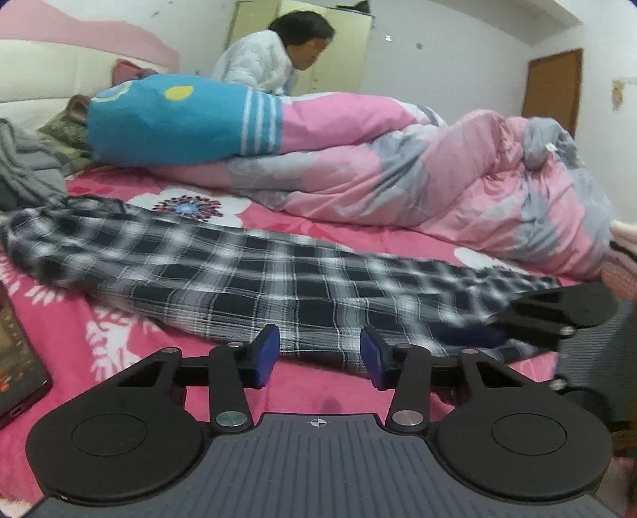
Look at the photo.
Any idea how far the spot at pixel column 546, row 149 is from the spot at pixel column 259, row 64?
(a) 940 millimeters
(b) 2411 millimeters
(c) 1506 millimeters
(a)
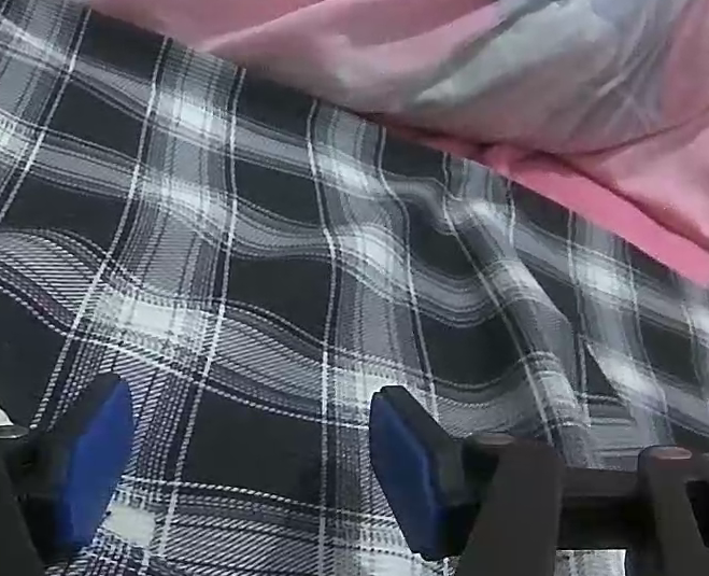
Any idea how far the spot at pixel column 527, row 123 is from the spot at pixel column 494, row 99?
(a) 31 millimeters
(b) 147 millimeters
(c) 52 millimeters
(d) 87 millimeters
(a)
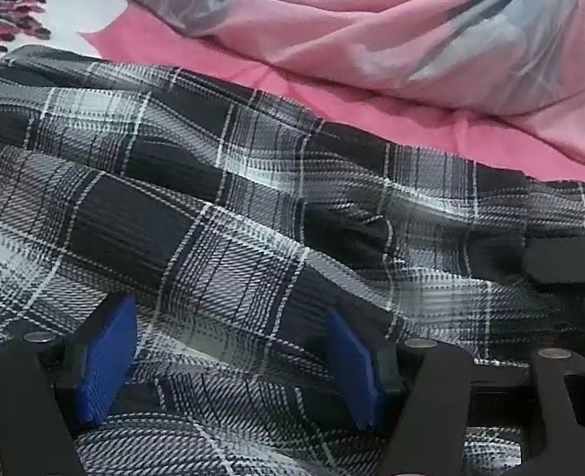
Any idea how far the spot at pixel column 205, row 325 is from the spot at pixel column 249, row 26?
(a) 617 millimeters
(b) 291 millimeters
(b)
